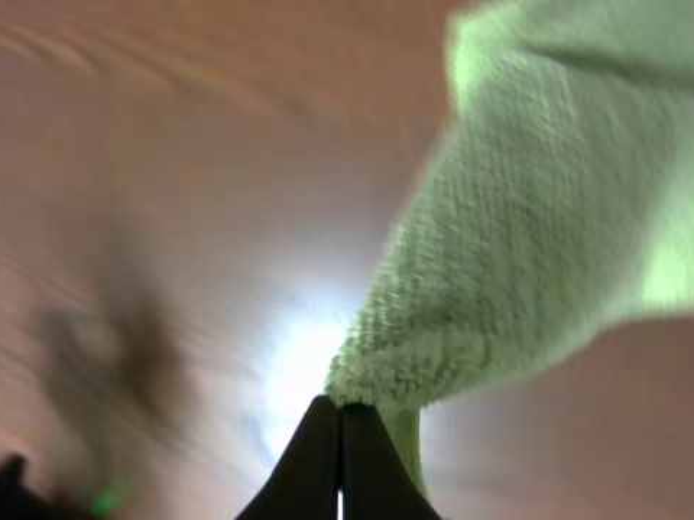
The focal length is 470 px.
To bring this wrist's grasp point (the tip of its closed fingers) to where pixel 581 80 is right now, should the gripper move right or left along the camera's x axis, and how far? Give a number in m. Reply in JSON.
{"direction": "right", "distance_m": 0.112}

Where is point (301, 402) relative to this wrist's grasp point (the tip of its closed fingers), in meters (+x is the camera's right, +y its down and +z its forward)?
(-0.029, 0.062, 0.221)

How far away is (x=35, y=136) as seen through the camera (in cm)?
35.3

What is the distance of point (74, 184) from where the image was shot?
0.348 meters

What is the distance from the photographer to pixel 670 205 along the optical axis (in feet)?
0.732

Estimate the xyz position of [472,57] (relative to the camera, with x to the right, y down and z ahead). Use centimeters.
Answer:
(6.7, -10.9, 25.1)

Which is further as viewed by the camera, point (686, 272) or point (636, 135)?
point (686, 272)

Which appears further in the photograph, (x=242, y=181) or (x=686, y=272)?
(x=242, y=181)

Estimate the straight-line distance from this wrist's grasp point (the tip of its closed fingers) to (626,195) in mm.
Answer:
183

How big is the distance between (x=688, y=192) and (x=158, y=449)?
380 mm

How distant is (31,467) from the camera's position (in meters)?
0.404

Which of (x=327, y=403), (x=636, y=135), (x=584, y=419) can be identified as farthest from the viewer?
(x=584, y=419)

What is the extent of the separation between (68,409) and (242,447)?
0.162 metres

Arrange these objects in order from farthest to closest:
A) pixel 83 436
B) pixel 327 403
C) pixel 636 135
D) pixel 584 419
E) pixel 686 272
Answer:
pixel 83 436
pixel 584 419
pixel 686 272
pixel 636 135
pixel 327 403

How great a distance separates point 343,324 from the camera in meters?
0.300

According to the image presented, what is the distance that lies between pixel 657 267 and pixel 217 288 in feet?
0.854

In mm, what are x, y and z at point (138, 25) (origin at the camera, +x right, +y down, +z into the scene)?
(-144, -161, 316)

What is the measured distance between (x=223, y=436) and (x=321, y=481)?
1.007ft

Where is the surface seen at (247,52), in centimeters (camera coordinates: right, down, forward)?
(-6.3, -13.2, 29.5)

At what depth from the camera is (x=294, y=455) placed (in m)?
0.067

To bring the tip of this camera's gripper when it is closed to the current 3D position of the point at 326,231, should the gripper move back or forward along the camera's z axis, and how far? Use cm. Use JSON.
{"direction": "forward", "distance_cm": 20.0}

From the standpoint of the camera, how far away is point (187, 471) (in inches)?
13.87

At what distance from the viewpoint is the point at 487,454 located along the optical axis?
28.3 cm

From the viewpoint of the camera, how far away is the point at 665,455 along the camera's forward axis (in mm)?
255

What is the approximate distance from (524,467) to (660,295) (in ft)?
0.405

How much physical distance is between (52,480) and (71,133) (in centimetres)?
29.5

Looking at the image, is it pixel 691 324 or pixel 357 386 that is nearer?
pixel 357 386
